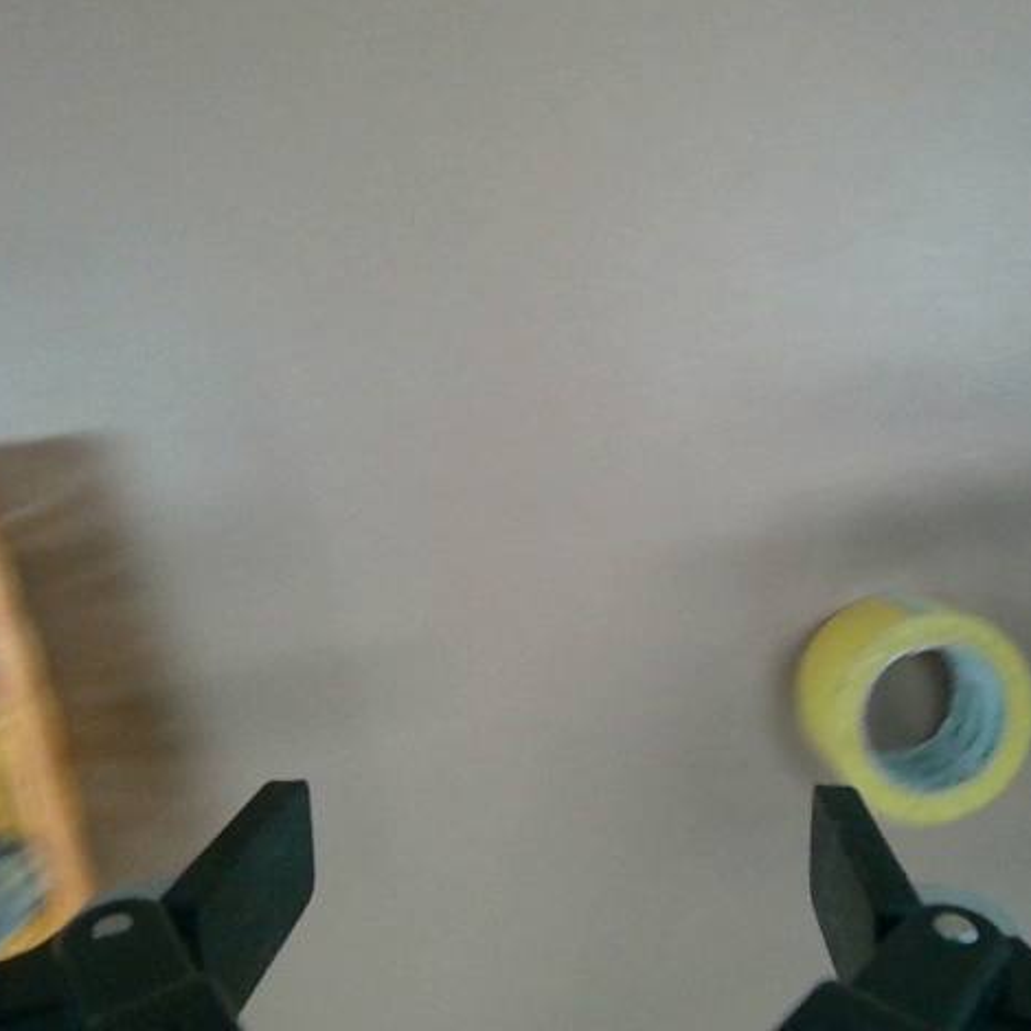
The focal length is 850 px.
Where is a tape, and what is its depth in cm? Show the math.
Pixel: (942, 779)
Opposite edges: (831, 616), (1003, 788)
Size in the image = √((1003 - 831)² + (788 - 616)²) = 243 px
Actual size ≈ 12.0 cm
Distance from the camera = focal length × actual size / size in the image = 850 × 12.0 / 243 = 42.0 cm
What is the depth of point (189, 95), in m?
0.40
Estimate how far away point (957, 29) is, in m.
0.43
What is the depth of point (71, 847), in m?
0.36
